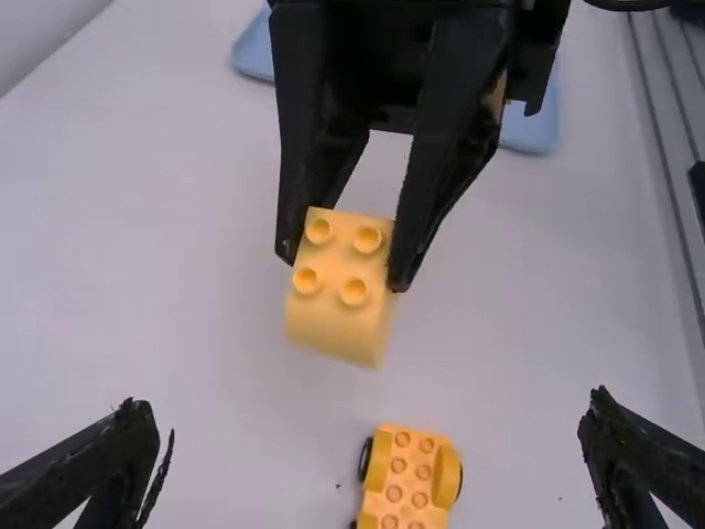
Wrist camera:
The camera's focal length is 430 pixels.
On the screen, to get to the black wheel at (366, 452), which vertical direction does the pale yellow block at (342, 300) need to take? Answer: down
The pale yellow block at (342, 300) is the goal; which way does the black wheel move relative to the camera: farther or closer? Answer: closer
